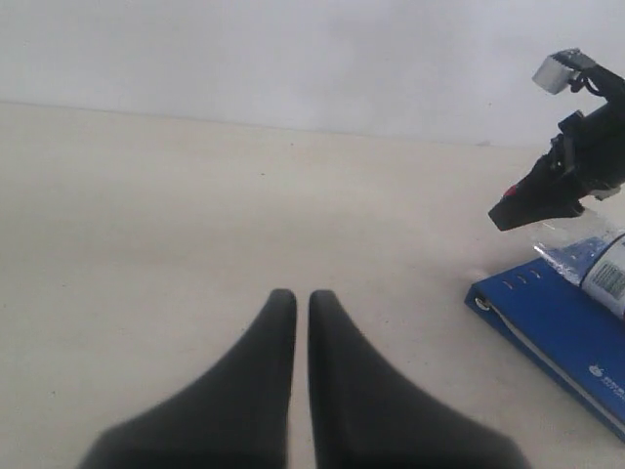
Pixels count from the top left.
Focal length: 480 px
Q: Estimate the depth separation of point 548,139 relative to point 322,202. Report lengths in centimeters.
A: 18.6
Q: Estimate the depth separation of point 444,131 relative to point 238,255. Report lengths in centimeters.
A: 25.8
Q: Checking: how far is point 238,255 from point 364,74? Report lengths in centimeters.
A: 32.1
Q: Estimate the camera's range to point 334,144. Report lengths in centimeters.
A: 65.5
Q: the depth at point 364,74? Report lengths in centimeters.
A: 62.5
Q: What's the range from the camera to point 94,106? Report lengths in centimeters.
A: 62.3
